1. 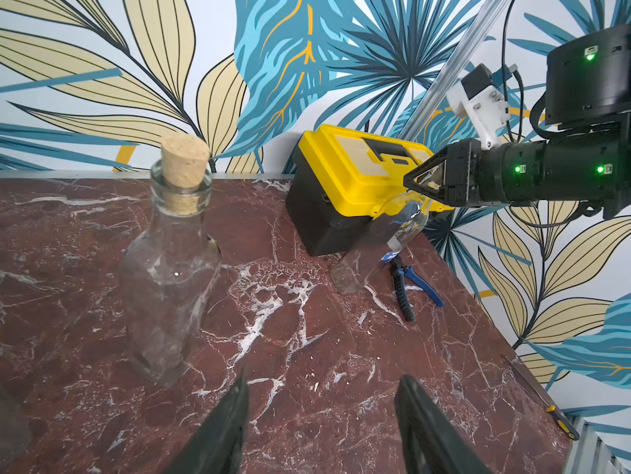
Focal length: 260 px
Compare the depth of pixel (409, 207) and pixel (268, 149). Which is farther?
pixel (268, 149)

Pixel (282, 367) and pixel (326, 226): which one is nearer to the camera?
pixel (282, 367)

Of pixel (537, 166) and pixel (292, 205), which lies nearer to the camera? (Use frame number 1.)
pixel (537, 166)

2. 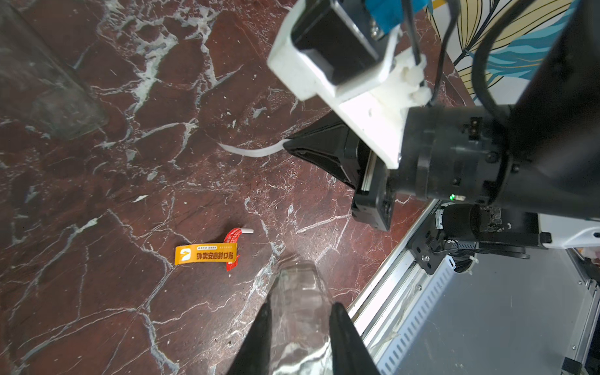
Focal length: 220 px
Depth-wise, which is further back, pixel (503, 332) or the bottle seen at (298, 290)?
pixel (503, 332)

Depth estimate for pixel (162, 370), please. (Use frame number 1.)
~285 millimetres

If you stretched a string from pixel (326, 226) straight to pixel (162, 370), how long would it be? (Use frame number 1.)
~282 millimetres

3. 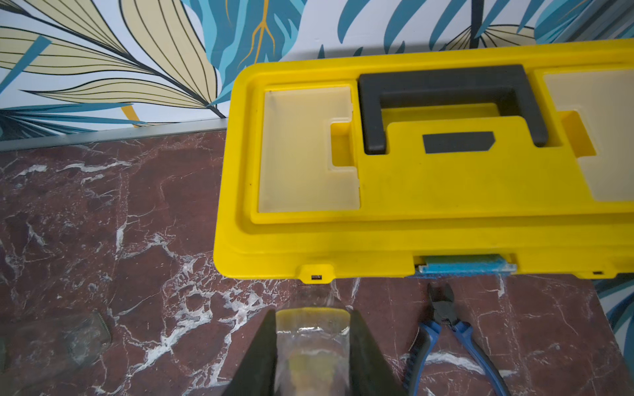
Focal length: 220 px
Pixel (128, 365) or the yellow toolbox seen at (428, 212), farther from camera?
pixel (128, 365)

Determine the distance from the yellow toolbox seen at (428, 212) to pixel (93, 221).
~467 millimetres

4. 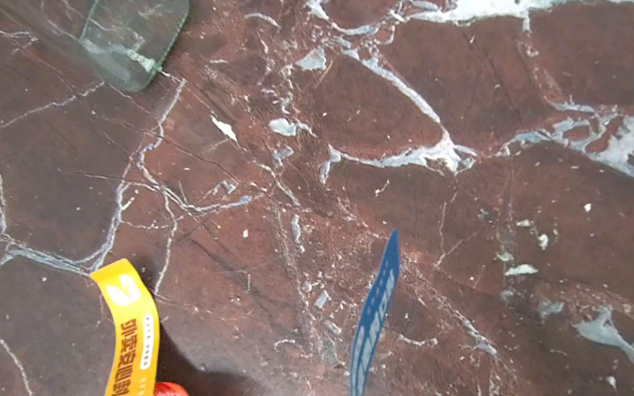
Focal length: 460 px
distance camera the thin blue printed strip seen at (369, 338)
~182 millimetres

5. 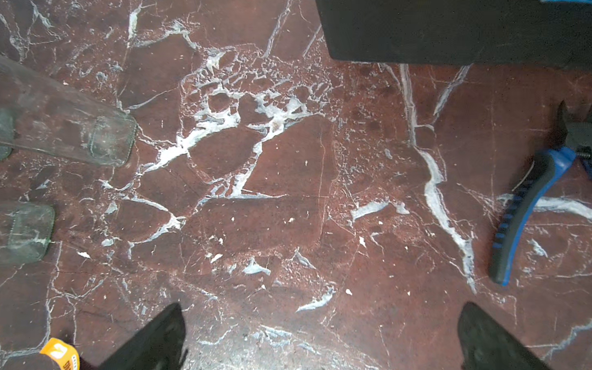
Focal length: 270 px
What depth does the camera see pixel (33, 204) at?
~321 millimetres

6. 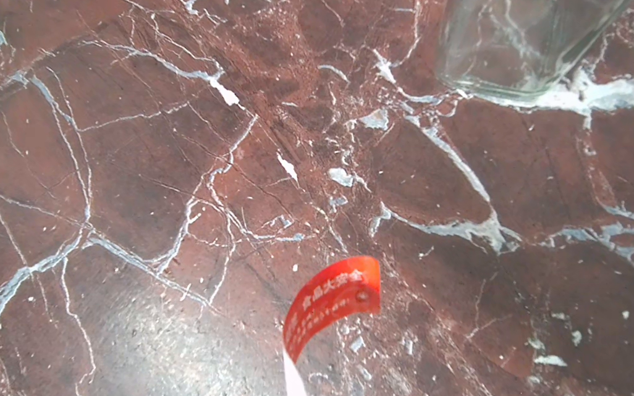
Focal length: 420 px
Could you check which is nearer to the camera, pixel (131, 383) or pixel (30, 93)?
pixel (131, 383)

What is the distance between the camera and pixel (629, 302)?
~179 millimetres

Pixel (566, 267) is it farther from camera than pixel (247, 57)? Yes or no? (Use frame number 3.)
no

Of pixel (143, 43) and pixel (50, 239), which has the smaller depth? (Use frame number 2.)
pixel (50, 239)

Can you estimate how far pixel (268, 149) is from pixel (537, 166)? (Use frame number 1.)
~485 millimetres

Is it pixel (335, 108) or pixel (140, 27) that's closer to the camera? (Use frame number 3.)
pixel (335, 108)

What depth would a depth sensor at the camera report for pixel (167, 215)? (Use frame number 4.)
~222 millimetres

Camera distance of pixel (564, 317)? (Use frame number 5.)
~198 millimetres

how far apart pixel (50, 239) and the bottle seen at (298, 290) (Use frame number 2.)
~283 millimetres

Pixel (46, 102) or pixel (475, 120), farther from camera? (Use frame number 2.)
pixel (46, 102)

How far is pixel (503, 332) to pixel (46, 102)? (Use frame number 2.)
~811 millimetres

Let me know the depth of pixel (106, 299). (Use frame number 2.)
~238 millimetres

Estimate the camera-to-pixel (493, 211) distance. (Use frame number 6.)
~194 millimetres

